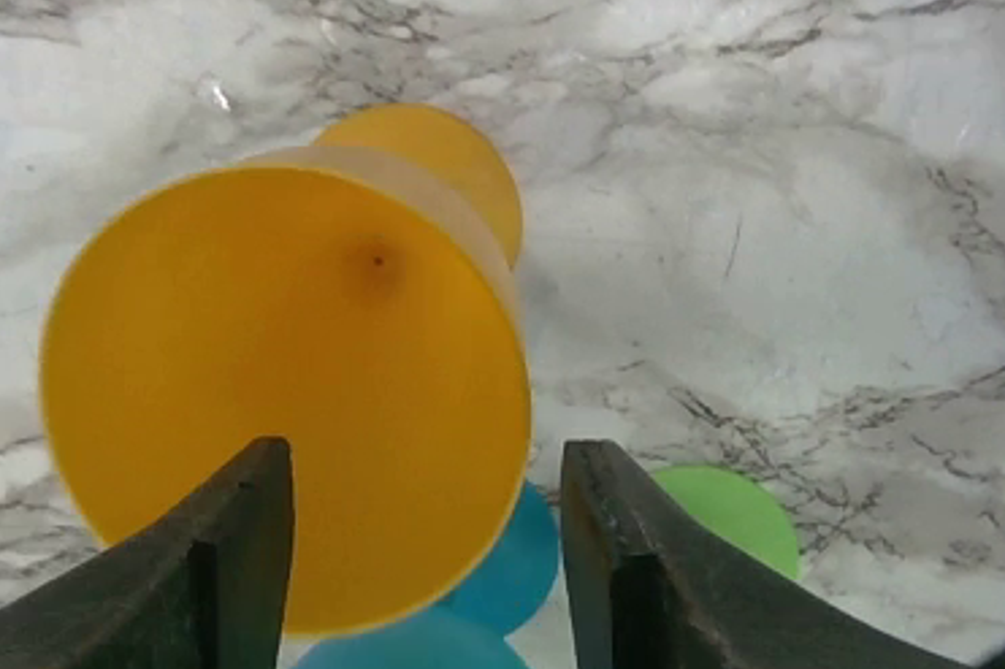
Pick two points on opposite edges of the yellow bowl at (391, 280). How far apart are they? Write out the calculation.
True span ≈ 7.9 cm
Edge pixels: (41, 389), (525, 360)
Span in the image = sqrt((525 - 41)^2 + (389 - 360)^2) = 485 px
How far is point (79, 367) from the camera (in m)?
0.18
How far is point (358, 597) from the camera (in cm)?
18.6
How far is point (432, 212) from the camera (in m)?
0.17
